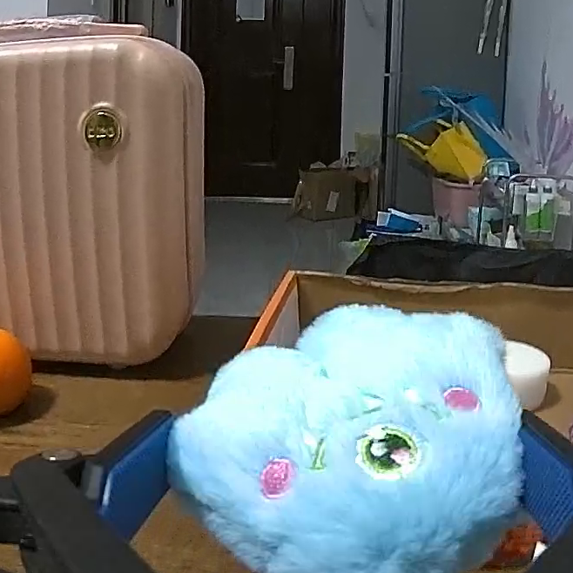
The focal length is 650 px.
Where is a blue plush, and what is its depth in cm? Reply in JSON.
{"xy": [352, 455], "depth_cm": 12.3}
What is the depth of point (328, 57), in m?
4.575
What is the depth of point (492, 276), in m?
1.228
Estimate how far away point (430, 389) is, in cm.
13.9
